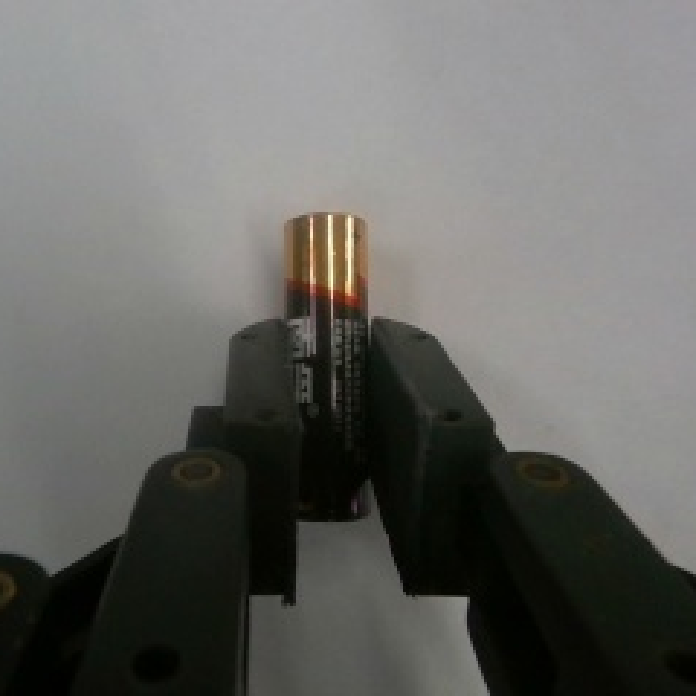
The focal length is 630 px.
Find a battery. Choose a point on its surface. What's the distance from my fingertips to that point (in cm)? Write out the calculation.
Where the fingertips would meet: pixel (318, 384), depth ≈ 11.2 cm
Battery: pixel (326, 236), depth ≈ 8.9 cm
Ahead = object depth − fingertip depth = 8.9 − 11.2 = -2.3 cm
Right of the fingertips ≈ -0.1 cm
Down from the fingertips ≈ -2.2 cm
Straight-line distance = √(ahead² + right² + down²) = √((-2.3)² + (-0.1)² + (-2.2)²) = 3.2 cm
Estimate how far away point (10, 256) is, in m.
0.127
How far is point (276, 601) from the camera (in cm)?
11.1
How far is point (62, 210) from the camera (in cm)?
12.8
